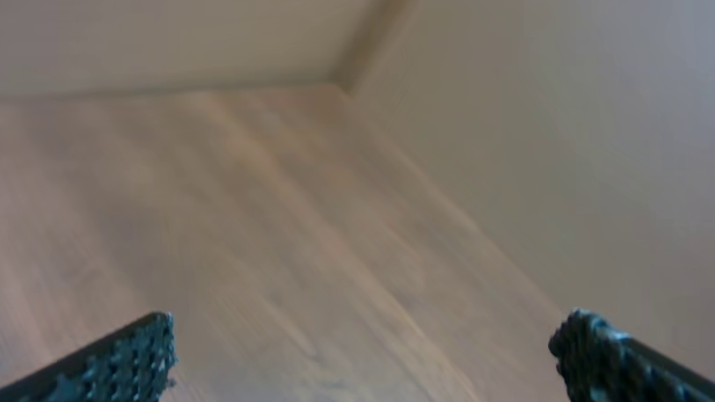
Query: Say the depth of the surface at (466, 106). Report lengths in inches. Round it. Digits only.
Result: 31
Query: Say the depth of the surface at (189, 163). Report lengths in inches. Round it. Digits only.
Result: 20
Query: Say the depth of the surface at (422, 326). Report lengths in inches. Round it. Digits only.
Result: 22
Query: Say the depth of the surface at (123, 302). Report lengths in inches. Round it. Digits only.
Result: 14
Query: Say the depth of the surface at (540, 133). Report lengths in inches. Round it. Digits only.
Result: 29
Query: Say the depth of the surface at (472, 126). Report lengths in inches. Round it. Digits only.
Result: 32
